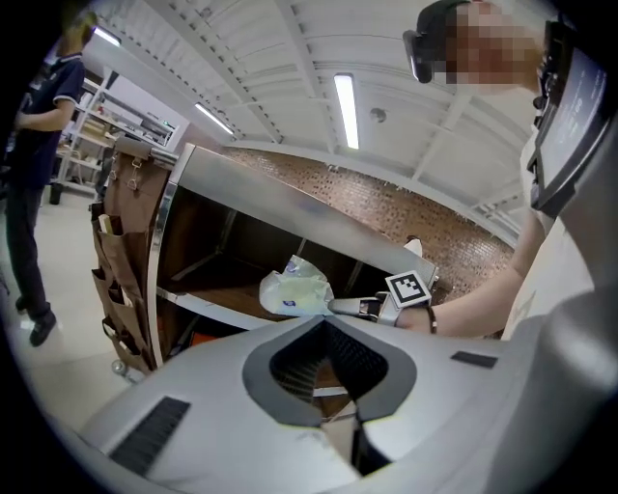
Operator: Find the real distance, not the image one, between the spot at pixel column 303, row 308 and the bag at column 293, row 288.
Robot: approx. 4.5 cm
Operator: closer to camera: the spot at pixel column 269, row 122 or the spot at pixel column 272, row 229?
Robot: the spot at pixel column 272, row 229
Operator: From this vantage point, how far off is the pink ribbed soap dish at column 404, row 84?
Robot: not visible
